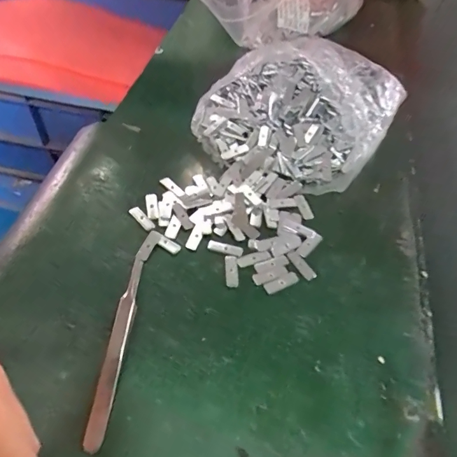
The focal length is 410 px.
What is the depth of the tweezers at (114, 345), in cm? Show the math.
Edge pixels: (138, 258), (89, 454)
Real span parallel to the image plane ≈ 12.0 cm
Span in the image = √((138 − 89)² + (454 − 258)²) = 202 px
Distance = focal length × real span / span in the image = 410 × 12.0 / 202 = 24.4 cm
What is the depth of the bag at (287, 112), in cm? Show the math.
Edge pixels: (217, 80), (368, 160)
Real span parallel to the image plane ≈ 15.5 cm
Span in the image = √((368 − 217)² + (160 − 80)²) = 171 px
Distance = focal length × real span / span in the image = 410 × 15.5 / 171 = 37.2 cm
